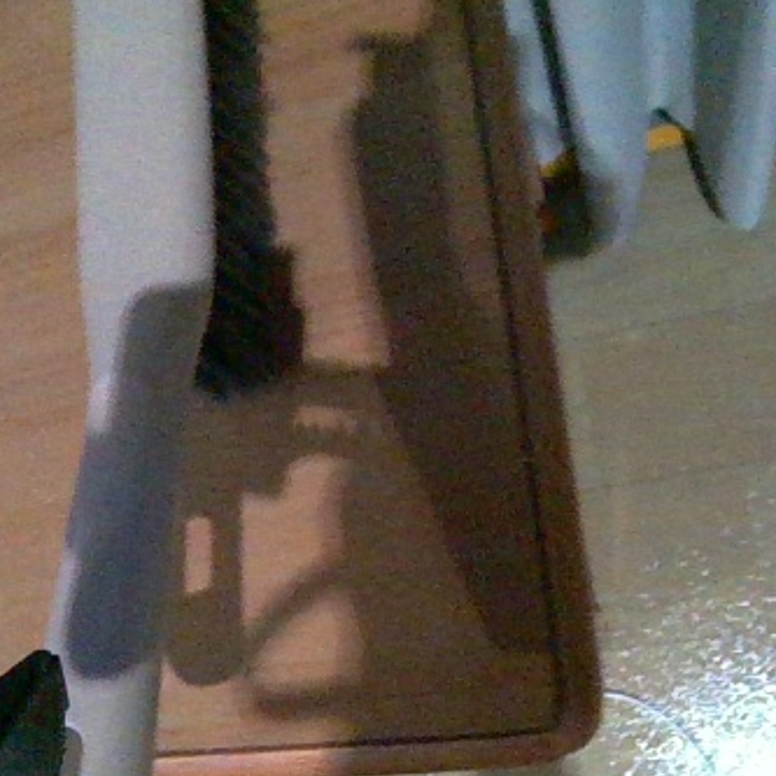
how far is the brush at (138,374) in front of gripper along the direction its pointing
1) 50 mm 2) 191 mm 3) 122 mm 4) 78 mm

3

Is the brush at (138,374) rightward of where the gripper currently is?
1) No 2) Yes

1

